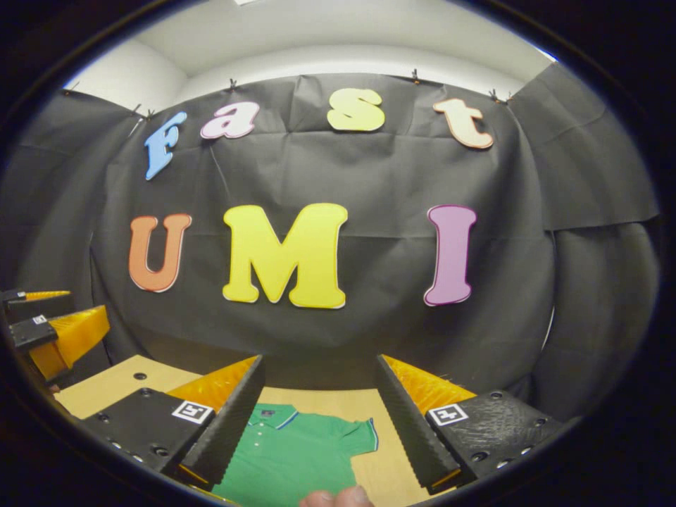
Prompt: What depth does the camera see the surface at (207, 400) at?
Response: Roughly 7.1 centimetres.

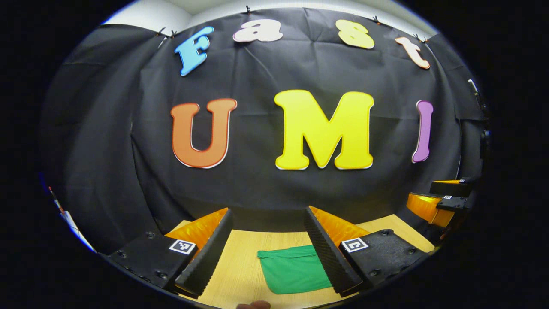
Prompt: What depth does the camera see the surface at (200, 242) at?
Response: Roughly 6.8 centimetres.

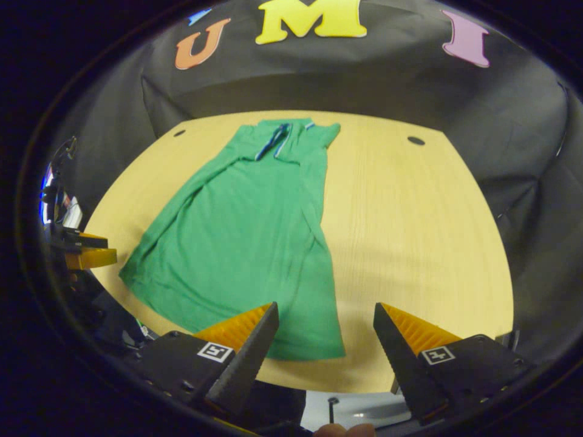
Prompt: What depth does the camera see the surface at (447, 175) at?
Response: Roughly 32.8 centimetres.

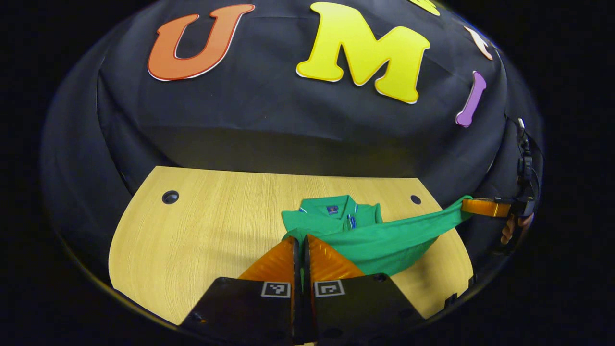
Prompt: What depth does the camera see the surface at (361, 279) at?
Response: Roughly 6.0 centimetres.

